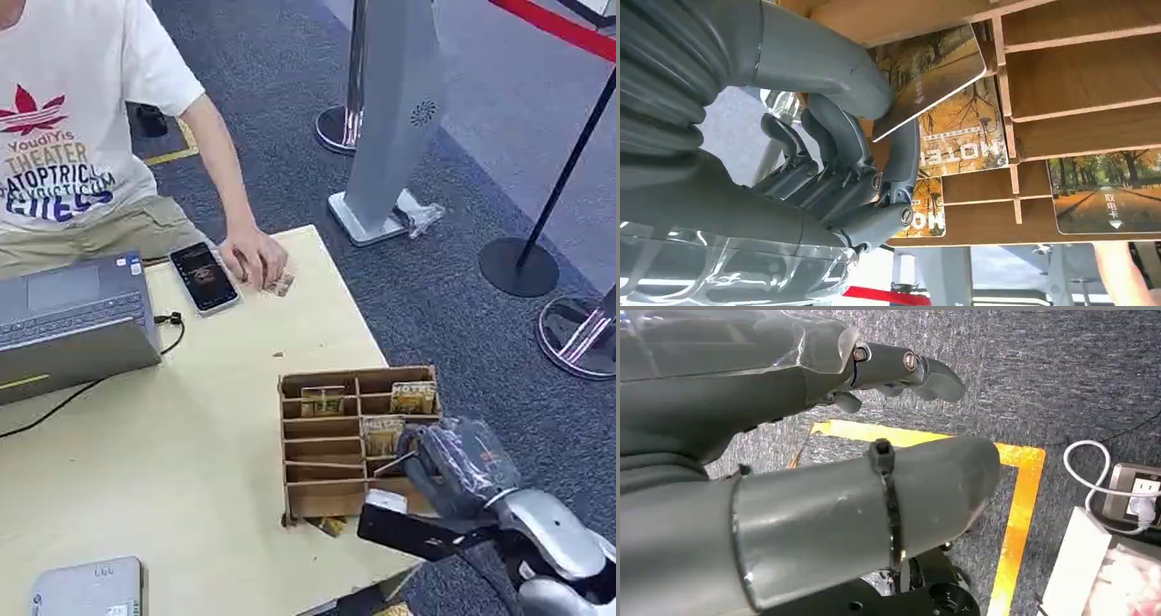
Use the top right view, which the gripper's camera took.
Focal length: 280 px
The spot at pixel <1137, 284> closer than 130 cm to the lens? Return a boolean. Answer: True
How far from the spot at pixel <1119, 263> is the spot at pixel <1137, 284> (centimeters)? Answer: 7.2 cm.
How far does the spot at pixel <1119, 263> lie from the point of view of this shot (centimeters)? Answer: 50.6 cm.
